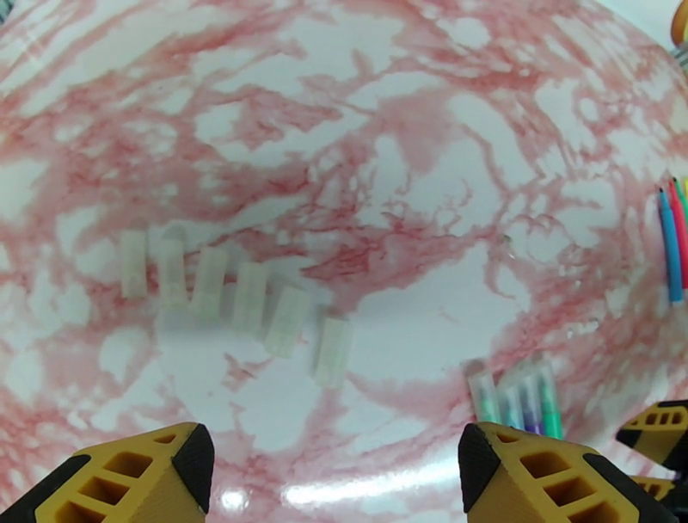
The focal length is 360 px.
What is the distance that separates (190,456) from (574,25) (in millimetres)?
488

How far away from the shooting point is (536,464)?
6.9 centimetres

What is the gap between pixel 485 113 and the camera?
0.740ft

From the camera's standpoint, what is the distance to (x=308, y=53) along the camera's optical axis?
0.698 ft

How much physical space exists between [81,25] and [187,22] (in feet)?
0.38

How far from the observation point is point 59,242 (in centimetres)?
17.6

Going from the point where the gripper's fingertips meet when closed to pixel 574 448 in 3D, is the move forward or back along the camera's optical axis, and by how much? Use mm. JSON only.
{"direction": "back", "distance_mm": 27}

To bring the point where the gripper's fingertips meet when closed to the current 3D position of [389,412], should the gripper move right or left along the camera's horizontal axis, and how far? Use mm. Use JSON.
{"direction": "right", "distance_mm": 27}

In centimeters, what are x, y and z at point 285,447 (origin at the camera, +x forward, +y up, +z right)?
(18.2, -10.0, -2.8)

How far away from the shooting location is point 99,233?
181mm

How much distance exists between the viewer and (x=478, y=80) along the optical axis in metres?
0.23

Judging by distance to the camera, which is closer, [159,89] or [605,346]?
[159,89]

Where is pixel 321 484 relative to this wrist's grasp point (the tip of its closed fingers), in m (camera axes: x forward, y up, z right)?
(0.091, -0.077, -0.011)

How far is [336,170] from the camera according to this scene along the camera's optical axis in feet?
0.67

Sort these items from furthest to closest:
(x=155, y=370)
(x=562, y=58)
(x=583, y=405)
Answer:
1. (x=562, y=58)
2. (x=583, y=405)
3. (x=155, y=370)

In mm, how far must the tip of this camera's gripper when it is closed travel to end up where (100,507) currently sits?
66

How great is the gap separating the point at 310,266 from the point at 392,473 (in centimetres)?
13.1

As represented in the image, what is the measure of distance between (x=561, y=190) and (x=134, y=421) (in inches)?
12.74

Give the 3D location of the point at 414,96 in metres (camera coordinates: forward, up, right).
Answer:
(0.219, 0.112, 0.052)

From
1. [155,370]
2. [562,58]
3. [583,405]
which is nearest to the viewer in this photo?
[155,370]

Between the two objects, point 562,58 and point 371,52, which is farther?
point 562,58

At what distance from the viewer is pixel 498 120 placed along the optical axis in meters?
0.23

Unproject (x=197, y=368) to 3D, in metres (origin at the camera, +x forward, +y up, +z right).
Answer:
(0.181, -0.055, -0.075)

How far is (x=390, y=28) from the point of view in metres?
0.23

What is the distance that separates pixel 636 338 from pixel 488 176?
0.668 feet

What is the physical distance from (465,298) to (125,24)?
323 millimetres

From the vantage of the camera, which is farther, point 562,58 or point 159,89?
point 562,58
